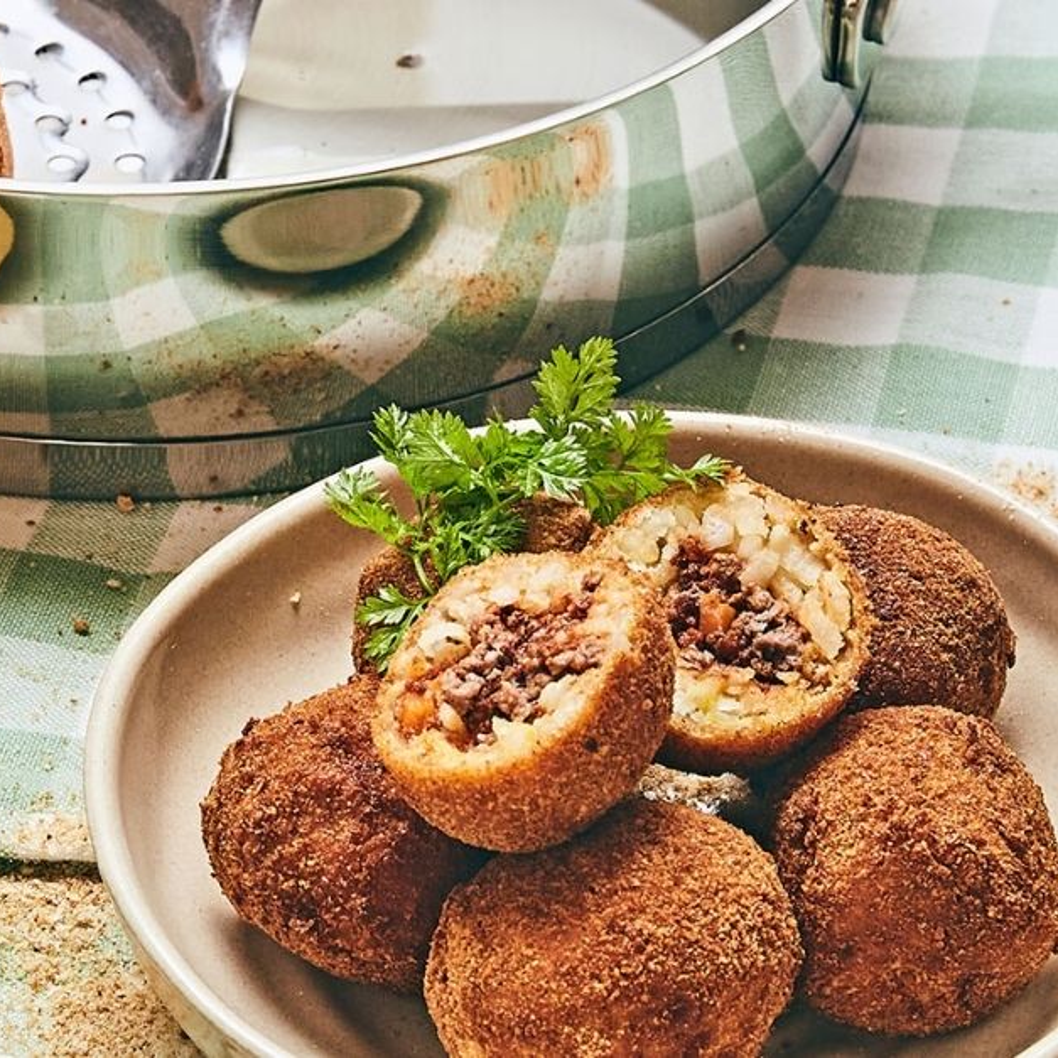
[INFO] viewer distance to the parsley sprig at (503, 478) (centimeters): 57
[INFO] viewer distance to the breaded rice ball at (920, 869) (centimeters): 52
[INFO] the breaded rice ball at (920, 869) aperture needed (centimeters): 5
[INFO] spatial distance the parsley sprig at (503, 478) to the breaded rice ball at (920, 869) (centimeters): 10
